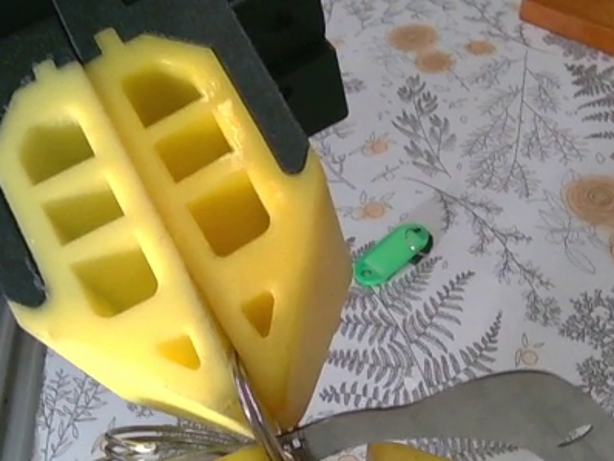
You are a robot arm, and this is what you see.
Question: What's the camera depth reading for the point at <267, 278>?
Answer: approximately 8.9 cm

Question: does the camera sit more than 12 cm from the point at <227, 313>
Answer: no

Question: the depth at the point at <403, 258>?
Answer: approximately 32.6 cm

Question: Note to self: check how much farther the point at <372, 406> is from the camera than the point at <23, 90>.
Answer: approximately 17.6 cm

